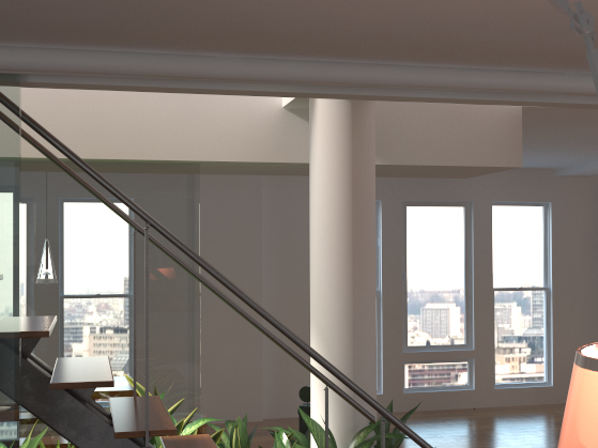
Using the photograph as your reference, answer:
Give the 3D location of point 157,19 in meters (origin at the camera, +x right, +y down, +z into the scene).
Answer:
(-0.35, -0.51, 2.41)

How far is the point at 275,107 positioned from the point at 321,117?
777 mm

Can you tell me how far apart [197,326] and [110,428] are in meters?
2.05

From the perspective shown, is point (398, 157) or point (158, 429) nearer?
point (158, 429)

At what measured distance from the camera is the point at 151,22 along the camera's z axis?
2448mm

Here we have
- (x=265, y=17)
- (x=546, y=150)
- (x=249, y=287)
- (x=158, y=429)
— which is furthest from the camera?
(x=249, y=287)

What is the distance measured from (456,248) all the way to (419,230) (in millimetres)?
482

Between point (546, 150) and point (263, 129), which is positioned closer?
point (263, 129)

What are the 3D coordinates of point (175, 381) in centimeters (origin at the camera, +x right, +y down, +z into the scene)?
(-68, 88, 532)

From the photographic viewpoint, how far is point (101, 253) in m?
5.25

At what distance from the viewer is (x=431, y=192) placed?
10.5 meters

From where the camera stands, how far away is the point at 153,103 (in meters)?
5.19

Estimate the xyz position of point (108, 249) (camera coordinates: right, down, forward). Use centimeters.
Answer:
(-104, 14, 526)

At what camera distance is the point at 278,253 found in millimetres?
10149

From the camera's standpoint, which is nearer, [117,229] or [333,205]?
[333,205]

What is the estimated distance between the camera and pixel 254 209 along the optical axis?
393 inches

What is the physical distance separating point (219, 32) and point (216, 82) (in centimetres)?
44

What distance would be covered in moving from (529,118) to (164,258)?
2.89 m

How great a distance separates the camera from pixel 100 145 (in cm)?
512

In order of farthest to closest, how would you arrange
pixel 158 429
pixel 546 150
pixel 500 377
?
pixel 500 377 → pixel 546 150 → pixel 158 429

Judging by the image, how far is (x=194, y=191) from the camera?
5371 millimetres

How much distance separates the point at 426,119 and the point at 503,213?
5586mm

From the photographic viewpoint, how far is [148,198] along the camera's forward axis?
5.32 metres
